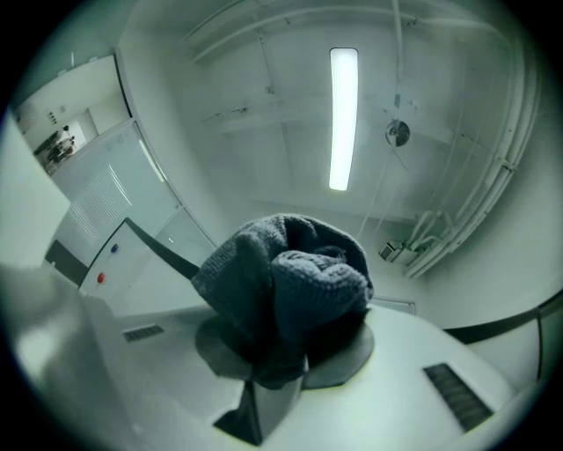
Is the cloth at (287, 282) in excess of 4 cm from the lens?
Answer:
Yep.
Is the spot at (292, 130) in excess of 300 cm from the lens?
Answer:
Nope.
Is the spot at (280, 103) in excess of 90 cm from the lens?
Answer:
Yep.
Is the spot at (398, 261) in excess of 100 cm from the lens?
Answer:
Yep.
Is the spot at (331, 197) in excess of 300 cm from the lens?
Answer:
Nope.
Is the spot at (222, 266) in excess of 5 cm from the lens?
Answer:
Yep.
